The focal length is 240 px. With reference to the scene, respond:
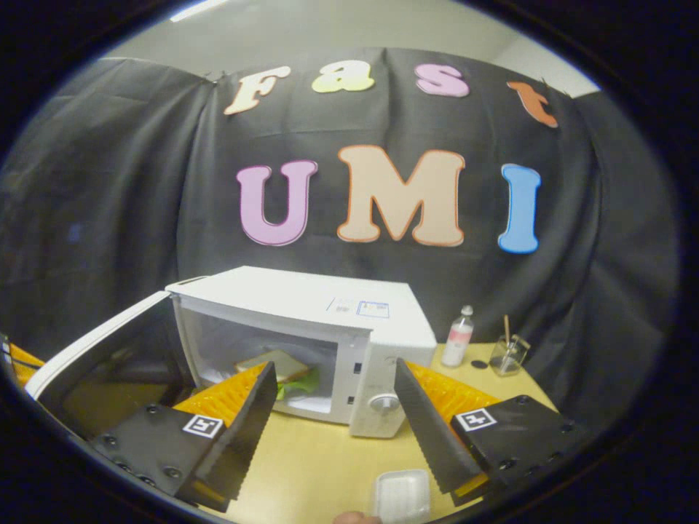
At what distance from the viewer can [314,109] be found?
0.62 meters

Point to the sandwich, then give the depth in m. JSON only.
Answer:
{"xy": [289, 368], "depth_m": 0.400}

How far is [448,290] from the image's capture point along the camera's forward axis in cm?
65.8

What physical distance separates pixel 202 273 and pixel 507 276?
1092mm

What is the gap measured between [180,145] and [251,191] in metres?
0.51

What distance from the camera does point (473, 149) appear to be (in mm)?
580

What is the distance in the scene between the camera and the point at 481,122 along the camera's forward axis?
0.55 meters

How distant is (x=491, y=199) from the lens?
59.5 cm

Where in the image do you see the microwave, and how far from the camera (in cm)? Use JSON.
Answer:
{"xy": [330, 306], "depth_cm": 34.3}

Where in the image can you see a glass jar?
[509, 354]

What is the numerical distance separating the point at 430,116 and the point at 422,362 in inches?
30.47

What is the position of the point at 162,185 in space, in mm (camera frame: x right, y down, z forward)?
(-735, -360, 662)

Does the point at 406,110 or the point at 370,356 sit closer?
the point at 370,356

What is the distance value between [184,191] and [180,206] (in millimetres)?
75

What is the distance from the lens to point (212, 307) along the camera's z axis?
28.9 centimetres

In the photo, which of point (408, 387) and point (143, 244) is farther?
point (143, 244)

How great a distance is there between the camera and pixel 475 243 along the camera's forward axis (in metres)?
0.62

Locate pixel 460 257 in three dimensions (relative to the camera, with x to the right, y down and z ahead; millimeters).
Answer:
(331, -15, 639)

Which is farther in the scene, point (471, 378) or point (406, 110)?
point (406, 110)

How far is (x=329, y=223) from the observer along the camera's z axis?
2.238ft

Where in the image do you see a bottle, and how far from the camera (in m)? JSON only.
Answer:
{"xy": [459, 336], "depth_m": 0.531}

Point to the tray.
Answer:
(402,495)
